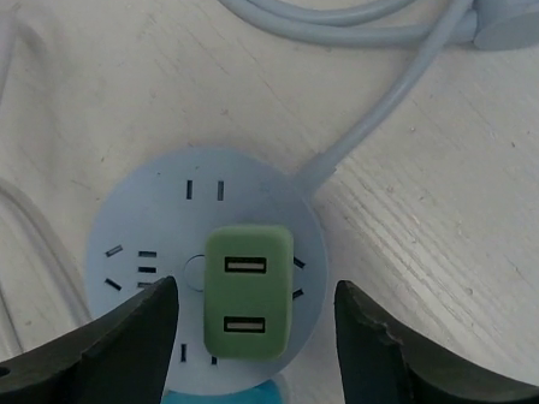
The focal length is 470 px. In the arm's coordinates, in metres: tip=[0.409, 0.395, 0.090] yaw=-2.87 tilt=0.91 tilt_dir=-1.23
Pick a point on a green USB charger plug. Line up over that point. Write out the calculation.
Green USB charger plug: pixel (248, 256)
Going straight down, the gripper lands at: (254, 291)
Offset right in the picture ≈ -0.001 m
Offset up in the picture ≈ 0.012 m
Picture right, in the arm's axes = (cos(yaw), sin(yaw)) = (cos(-2.87), sin(-2.87)) = (-0.963, -0.268)
Picture up, in the arm's axes = (-sin(yaw), cos(yaw)) = (0.268, -0.963)
Move = offset right * picture right + offset up * picture up = -0.001 * (-0.963, -0.268) + 0.012 * (0.268, -0.963) = (0.004, -0.011) m
Target = tip + move = (0.409, 0.395) + (0.004, -0.011) = (0.413, 0.384) m
Distance to move = sqrt(0.004^2 + (-0.011)^2) = 0.012 m
Already lined up (within 0.02 m)? 0.012 < 0.02, so yes
